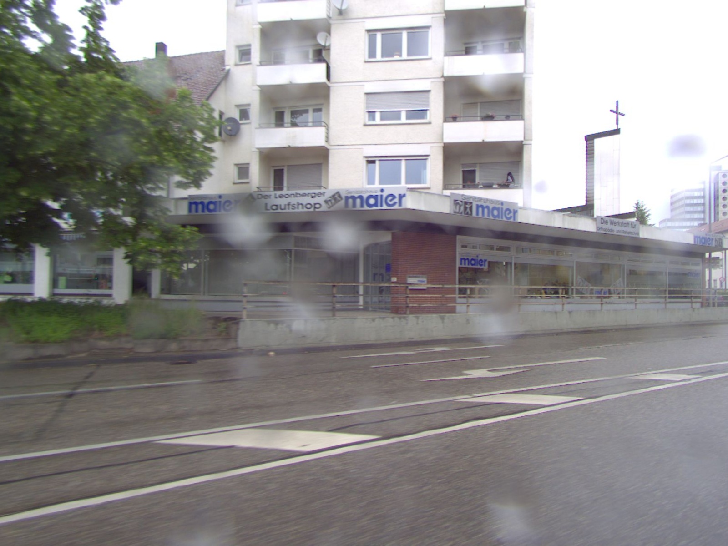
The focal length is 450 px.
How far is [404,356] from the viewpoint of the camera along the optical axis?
1276 cm

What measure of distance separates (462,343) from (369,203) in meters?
4.85

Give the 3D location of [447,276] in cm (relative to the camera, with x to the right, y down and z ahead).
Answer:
(296, 11, 1588)

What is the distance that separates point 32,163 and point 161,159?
3.00 m

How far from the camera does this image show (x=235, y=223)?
53.1ft

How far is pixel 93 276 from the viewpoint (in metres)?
22.6

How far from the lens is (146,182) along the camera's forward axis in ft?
35.9

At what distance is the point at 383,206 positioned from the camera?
13445 mm

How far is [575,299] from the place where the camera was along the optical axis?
771 inches

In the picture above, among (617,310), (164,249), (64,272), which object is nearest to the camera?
(164,249)

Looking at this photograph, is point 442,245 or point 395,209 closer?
point 395,209

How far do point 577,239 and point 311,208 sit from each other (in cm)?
1236

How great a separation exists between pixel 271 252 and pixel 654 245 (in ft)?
63.1

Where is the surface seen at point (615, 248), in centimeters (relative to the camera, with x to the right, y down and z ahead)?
(1186, -113, 2084)

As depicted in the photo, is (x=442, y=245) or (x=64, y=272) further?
(x=64, y=272)

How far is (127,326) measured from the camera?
10.6 m

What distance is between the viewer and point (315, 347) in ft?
36.2

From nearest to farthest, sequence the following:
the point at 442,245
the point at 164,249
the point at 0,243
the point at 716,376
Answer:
the point at 716,376 < the point at 164,249 < the point at 0,243 < the point at 442,245

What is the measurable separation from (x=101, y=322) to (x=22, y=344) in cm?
164

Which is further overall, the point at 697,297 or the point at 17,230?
the point at 697,297

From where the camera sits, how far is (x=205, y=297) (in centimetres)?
1647

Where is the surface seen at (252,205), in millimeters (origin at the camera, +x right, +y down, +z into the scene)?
(-3553, -2069, 14444)

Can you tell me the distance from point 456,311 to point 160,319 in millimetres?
8320
